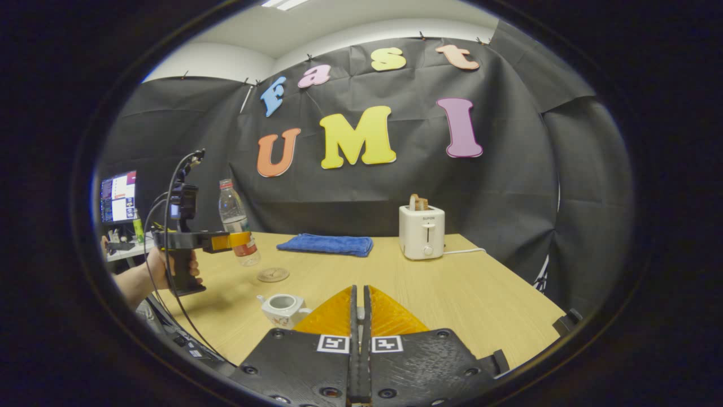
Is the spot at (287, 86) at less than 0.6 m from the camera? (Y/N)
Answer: N
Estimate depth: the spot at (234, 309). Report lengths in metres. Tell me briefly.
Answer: About 0.240 m.
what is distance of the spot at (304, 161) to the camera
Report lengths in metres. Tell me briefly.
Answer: About 0.865 m.
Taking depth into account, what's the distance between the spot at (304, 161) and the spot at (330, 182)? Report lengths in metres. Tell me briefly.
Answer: Roughly 0.204 m.
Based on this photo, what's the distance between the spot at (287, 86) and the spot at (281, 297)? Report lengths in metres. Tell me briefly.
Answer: My estimate is 1.375 m.
